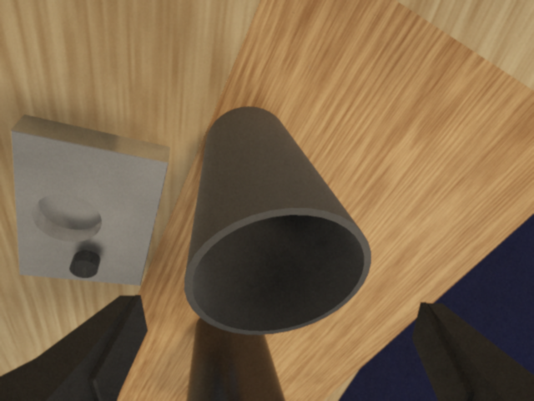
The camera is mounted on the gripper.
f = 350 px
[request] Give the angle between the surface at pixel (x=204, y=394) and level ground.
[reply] 83°
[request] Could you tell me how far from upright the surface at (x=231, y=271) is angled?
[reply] 6°
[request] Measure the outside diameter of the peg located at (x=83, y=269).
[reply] 1.7cm
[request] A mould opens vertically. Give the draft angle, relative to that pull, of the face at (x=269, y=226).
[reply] 6°
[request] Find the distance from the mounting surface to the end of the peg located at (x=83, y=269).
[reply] 0.9cm
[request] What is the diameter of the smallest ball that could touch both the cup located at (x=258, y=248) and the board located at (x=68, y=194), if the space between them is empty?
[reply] 2.0cm
